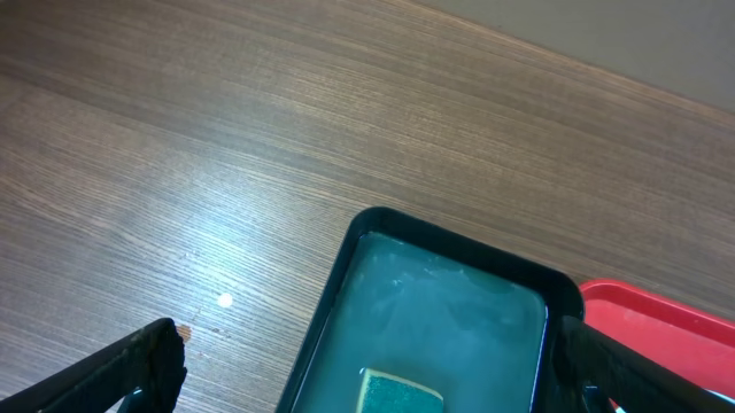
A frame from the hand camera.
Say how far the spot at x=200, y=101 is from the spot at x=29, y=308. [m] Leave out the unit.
0.219
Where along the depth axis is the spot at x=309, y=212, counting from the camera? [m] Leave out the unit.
0.328
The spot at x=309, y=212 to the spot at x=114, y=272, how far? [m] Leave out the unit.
0.162
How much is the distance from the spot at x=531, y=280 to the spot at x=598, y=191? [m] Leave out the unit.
0.131
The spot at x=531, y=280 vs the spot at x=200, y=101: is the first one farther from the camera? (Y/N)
N
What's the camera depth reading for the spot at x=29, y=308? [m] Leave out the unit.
0.281
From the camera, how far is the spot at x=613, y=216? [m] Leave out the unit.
0.351
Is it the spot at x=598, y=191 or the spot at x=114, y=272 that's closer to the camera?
spot at x=114, y=272
